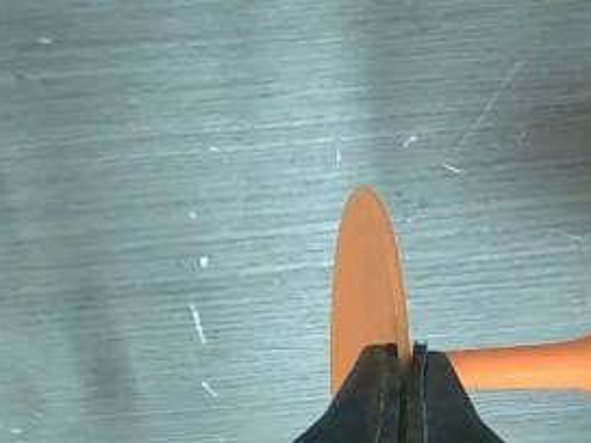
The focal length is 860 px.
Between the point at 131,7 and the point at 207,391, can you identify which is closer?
the point at 131,7

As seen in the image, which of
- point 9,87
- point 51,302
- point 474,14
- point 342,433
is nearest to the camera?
point 342,433

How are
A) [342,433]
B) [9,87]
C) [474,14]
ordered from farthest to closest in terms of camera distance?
[9,87] → [474,14] → [342,433]

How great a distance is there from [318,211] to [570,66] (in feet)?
0.331

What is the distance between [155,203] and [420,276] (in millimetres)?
98

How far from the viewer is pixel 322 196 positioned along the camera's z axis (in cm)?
30.5

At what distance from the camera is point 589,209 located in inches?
11.64

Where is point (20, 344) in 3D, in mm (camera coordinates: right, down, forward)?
(-101, 46, 333)

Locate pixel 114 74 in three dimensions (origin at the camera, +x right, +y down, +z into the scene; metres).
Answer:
(-0.060, -0.049, 0.301)

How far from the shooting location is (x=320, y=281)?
0.314m

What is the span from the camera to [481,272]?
306 mm

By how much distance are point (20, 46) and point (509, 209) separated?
0.575ft

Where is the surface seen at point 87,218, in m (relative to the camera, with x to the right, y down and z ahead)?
(-0.072, -0.001, 0.317)

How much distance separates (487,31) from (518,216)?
0.066 metres

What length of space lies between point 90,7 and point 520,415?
0.213m

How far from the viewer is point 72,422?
1.115 feet

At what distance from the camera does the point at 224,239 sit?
12.33 inches

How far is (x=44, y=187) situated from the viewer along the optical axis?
12.41 inches

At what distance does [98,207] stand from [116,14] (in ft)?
0.220

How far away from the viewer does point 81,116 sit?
0.306 m

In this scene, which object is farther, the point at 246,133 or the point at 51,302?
the point at 51,302

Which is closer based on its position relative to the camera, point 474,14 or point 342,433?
point 342,433

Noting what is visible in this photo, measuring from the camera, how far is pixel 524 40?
0.283 m
